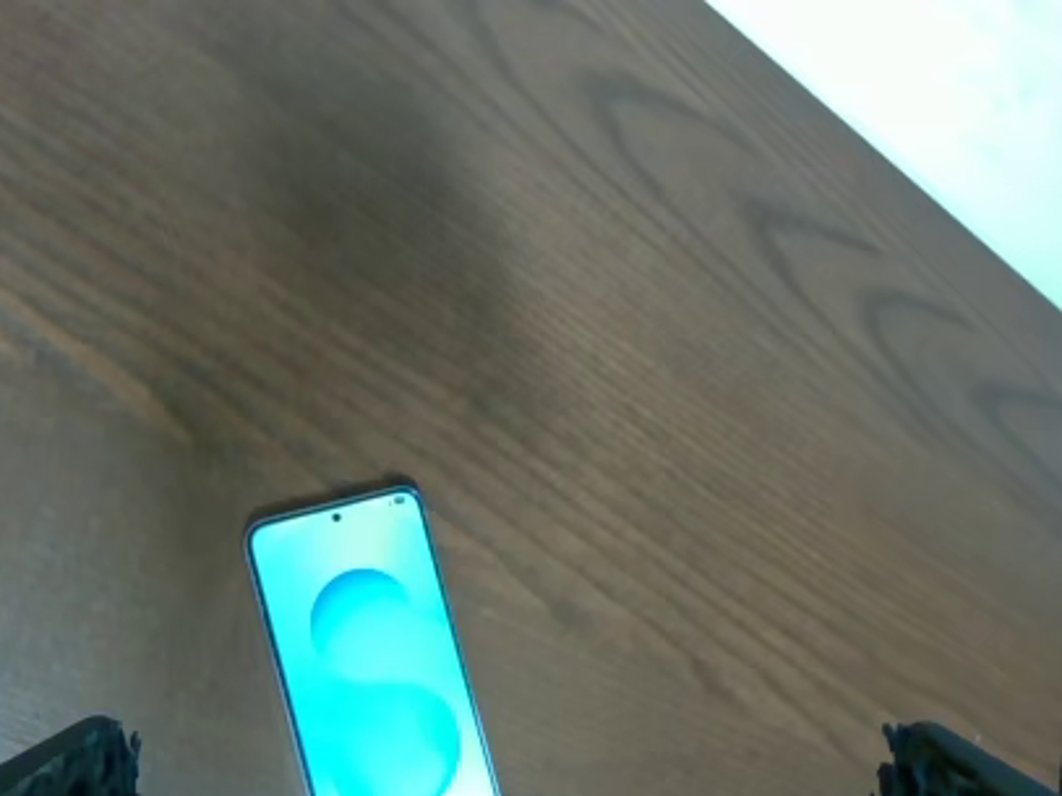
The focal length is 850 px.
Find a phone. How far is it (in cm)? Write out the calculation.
Location: (379, 700)
Edge pixels: (290, 720), (464, 674)
Apparent size = √((464 − 290)² + (720 − 674)²) = 180 px
Real size ≈ 6.7 cm
Depth = focal length × real size / apparent size = 850 × 6.7 / 180 = 31.6 cm
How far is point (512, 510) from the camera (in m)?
0.363
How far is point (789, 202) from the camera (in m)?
0.473
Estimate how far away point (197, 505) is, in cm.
30.5
